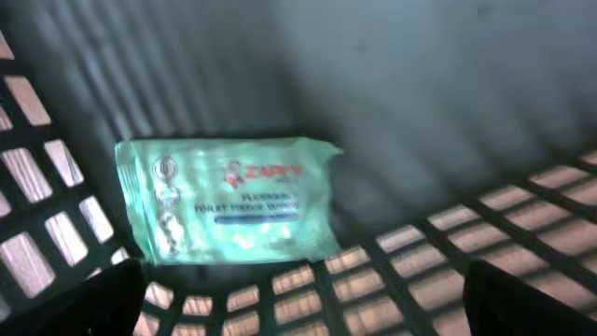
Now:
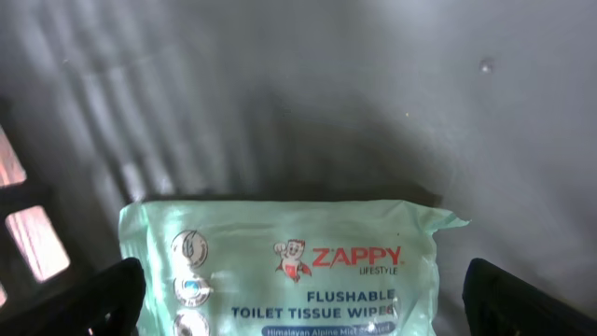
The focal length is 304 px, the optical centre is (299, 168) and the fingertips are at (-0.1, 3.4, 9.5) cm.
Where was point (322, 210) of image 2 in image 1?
[251, 144]
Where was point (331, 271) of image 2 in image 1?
[257, 180]
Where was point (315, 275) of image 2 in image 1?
[247, 184]
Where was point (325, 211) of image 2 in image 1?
[253, 144]
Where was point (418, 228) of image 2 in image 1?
[312, 154]
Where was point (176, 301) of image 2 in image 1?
[157, 203]
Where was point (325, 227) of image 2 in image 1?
[253, 154]
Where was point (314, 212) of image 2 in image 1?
[246, 145]
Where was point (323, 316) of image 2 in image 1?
[252, 210]
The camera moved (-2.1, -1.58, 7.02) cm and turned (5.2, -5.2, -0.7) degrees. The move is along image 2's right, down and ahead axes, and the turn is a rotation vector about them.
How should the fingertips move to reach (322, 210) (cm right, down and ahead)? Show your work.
In image 1: (251, 144)
Lens distortion: small
With the camera's turn undone = (251, 144) rotated by (-5.2, 5.2, 0.7) degrees = (279, 171)
Disparity in x = 279 - 322 = -43 px
Pixels from centre = 279 - 299 = -20 px
Depth = (focal length × move right - pixels from centre × move ahead) / disparity = (304 × (-2.1) - (-20) × 7.02) / (-43) = (-638.4 - (-140.4)) / (-43) = -498 / (-43) = 11.6 cm
Right of the camera = (x - centre x) × depth / focal length = (322 - 299) × 11.6 / 304 = 0.9 cm
Down from the camera = (y - centre y) × depth / focal length = (210 - 168) × 11.6 / 304 = 1.6 cm
Offset = (right, down, depth) - fingertips = (0.9, 1.6, 11.6) - (-0.1, 3.4, 9.5) = (1.0, -1.8, 2.1) cm
Between the fingers? no
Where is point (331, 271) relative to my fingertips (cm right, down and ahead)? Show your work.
In image 1: (257, 180)
Lens distortion: small
With the camera's turn undone = (257, 180) rotated by (-5.2, 5.2, 0.7) degrees = (284, 207)
Disparity in y = 207 - 271 = -64 px
Pixels from centre = 207 - 168 = 39 px
Depth = (focal length × move down - pixels from centre × move ahead) / disparity = (304 × (-1.58) - 39 × 7.02) / (-64) = (-480.32 - 273.78) / (-64) = -754.1 / (-64) = 11.8 cm
Right of the camera = (x - centre x) × depth / focal length = (331 - 299) × 11.8 / 304 = 1.2 cm
Down from the camera = (y - centre y) × depth / focal length = (271 - 168) × 11.8 / 304 = 4.0 cm
Offset = (right, down, depth) - fingertips = (1.2, 4.0, 11.8) - (-0.1, 3.4, 9.5) = (1.3, 0.6, 2.3) cm
Between the fingers? no
